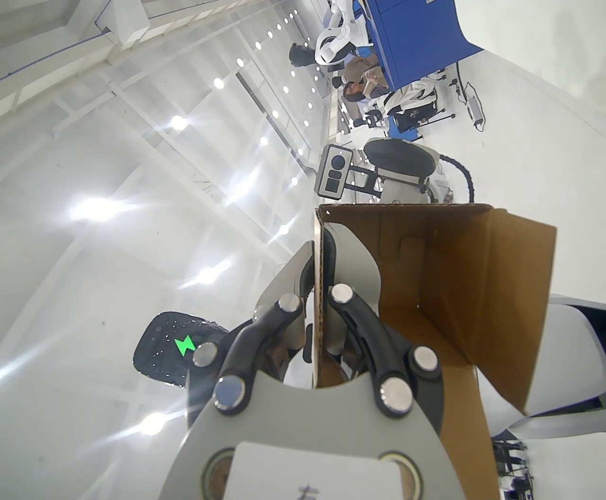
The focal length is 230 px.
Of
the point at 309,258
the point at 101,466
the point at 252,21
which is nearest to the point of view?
the point at 309,258

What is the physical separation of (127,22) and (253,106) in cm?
271.5

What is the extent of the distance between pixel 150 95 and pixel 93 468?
604.2 centimetres

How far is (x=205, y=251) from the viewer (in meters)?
4.252

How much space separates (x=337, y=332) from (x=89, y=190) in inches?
184.42

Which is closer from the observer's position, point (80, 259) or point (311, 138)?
point (80, 259)

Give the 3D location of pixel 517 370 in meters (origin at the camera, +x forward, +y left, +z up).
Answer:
(0.120, -0.113, -0.071)

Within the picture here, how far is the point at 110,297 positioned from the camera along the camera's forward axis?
3264 millimetres

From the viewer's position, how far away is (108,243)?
331.0cm

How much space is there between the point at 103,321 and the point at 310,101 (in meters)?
7.210

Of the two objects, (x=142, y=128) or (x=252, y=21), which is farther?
(x=252, y=21)

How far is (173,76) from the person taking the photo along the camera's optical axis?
4.161m

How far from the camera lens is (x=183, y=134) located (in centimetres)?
420.3

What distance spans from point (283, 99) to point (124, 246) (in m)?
5.257

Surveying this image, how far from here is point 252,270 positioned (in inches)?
189.96

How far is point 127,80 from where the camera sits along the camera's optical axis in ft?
11.817

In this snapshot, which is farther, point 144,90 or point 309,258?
point 144,90

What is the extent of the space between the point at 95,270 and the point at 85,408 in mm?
1984

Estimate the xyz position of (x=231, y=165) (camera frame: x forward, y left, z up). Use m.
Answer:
(4.793, 1.698, 1.619)

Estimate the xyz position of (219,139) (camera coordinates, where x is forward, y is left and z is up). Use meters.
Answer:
(4.680, 1.917, 2.142)

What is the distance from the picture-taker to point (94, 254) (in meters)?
3.191

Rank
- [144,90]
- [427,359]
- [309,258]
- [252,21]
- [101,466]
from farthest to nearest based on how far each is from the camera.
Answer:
[252,21]
[144,90]
[101,466]
[309,258]
[427,359]

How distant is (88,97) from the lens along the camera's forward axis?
3.255m
